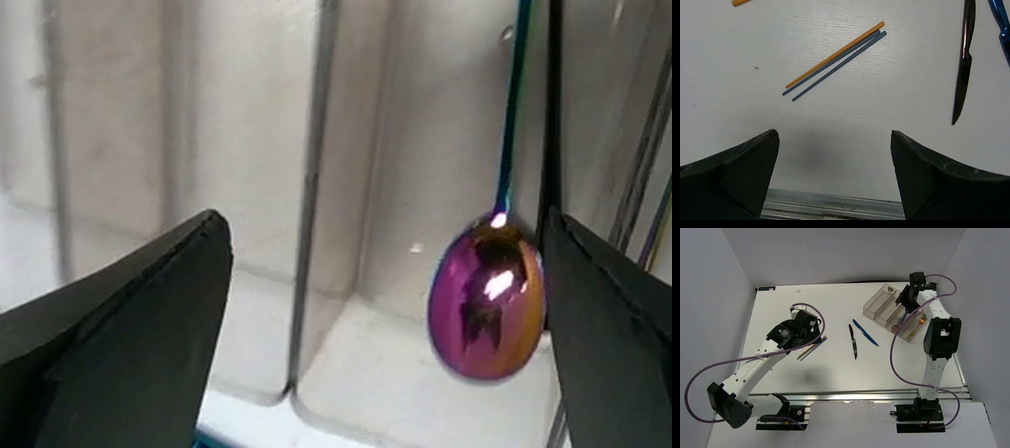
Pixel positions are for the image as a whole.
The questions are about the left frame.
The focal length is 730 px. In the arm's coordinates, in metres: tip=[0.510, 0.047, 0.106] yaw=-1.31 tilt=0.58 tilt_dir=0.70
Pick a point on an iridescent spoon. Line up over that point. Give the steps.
Iridescent spoon: at (486, 297)
Spot straight below the gripper: (476, 96)
Error right in the image: about 0.011 m
Error up in the image: about -0.056 m
Image right, in the arm's axes = (cos(yaw), sin(yaw)) = (cos(-1.31), sin(-1.31)) = (0.258, -0.966)
Image up, in the arm's axes = (-sin(yaw), cos(yaw)) = (0.966, 0.258)
Move = error right * image right + error up * image up = 0.011 * (0.258, -0.966) + (-0.056) * (0.966, 0.258) = (-0.051, -0.025) m
Goal = tip + move = (0.510, 0.047) + (-0.051, -0.025) = (0.459, 0.022) m
Length of the move = sqrt((-0.051)^2 + (-0.025)^2) = 0.057 m
Lined up to begin with (within 0.02 m)? 0.057 >= 0.02, so no
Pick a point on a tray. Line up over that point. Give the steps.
Tray: at (327, 62)
Spot straight below the gripper: (476, 96)
Error right in the image: about -0.050 m
Error up in the image: about 0.007 m
Image right, in the arm's axes = (cos(yaw), sin(yaw)) = (cos(-1.31), sin(-1.31)) = (0.258, -0.966)
Image up, in the arm's axes = (-sin(yaw), cos(yaw)) = (0.966, 0.258)
Move = error right * image right + error up * image up = -0.050 * (0.258, -0.966) + 0.007 * (0.966, 0.258) = (-0.006, 0.050) m
Goal = tip + move = (0.510, 0.047) + (-0.006, 0.050) = (0.504, 0.097) m
Length of the move = sqrt((-0.006)^2 + 0.050^2) = 0.050 m
Lined up to begin with (within 0.02 m)? 0.050 >= 0.02, so no
